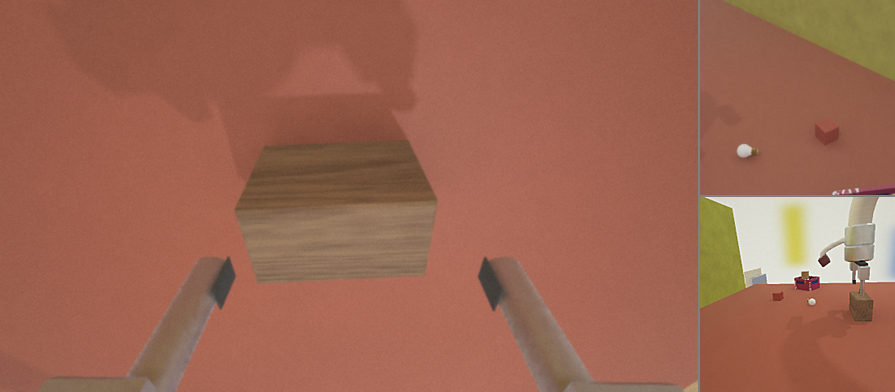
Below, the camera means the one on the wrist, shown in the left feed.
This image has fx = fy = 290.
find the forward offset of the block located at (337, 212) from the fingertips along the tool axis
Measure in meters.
Approximately 0.017 m.
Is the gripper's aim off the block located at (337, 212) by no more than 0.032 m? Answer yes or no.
Yes.
